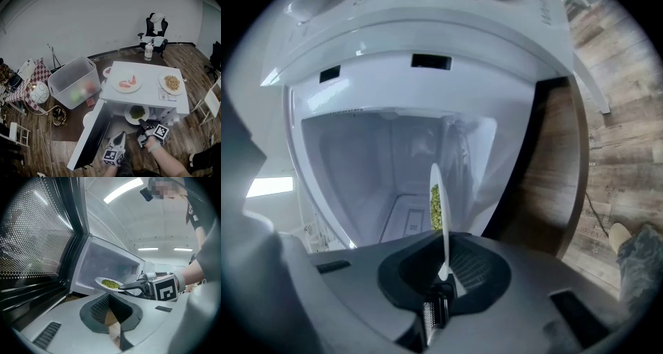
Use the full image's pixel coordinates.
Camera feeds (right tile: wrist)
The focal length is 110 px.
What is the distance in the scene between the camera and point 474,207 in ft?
0.38

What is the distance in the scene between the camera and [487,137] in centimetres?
8.9

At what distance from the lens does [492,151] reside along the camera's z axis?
0.08 metres

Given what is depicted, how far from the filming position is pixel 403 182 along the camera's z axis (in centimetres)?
37.9

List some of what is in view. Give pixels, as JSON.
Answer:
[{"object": "plate", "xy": [443, 203]}]

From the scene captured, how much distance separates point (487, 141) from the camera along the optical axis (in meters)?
0.09

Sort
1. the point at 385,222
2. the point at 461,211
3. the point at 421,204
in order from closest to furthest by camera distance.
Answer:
the point at 461,211 → the point at 385,222 → the point at 421,204

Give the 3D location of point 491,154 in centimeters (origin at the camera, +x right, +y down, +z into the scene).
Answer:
(4.1, -1.9, 8.5)

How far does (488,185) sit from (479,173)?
0.01 meters

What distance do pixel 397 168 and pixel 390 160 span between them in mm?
38

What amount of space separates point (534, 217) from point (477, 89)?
0.12 m

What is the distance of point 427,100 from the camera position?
6.2cm

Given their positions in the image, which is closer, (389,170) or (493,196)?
(493,196)

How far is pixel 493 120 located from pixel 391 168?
0.33 metres

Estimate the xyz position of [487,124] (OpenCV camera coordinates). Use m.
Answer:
(0.039, -0.046, 0.085)

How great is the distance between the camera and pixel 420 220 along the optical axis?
1.106 ft

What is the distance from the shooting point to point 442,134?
0.31 metres

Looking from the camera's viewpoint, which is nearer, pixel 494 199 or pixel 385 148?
pixel 494 199
